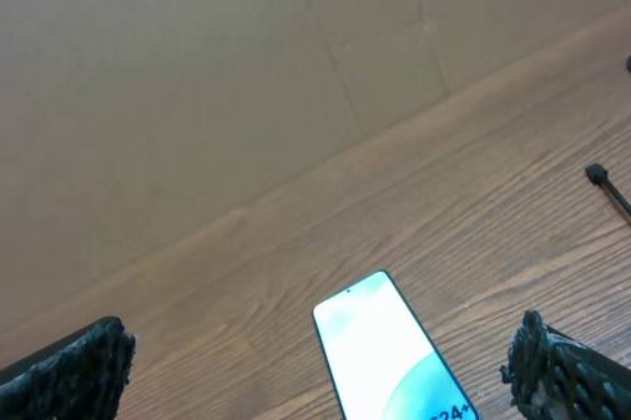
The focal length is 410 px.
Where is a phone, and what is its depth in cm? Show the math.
Location: (395, 383)
Opposite edges: (338, 398), (431, 341)
Span in pixels = √((431 - 338)² + (398 - 341)²) = 109 px
True span ≈ 7.4 cm
Depth = focal length × true span / span in pixels = 410 × 7.4 / 109 = 27.8 cm
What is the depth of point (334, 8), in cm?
56.3
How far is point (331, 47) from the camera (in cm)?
58.1
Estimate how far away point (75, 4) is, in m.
0.499
